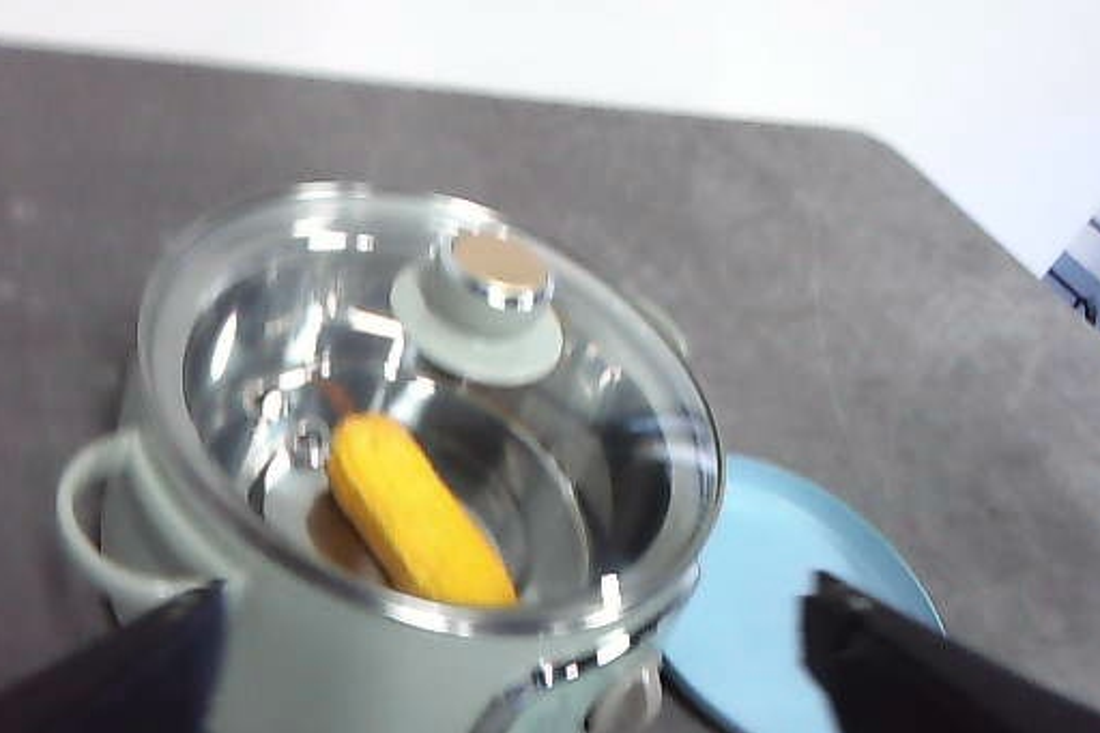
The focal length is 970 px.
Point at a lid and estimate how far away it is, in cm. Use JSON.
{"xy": [323, 302], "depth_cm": 44.6}
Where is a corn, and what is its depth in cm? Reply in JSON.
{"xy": [413, 525], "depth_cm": 40.1}
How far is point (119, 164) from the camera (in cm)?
64.8
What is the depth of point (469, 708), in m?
0.34
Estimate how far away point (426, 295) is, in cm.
37.0
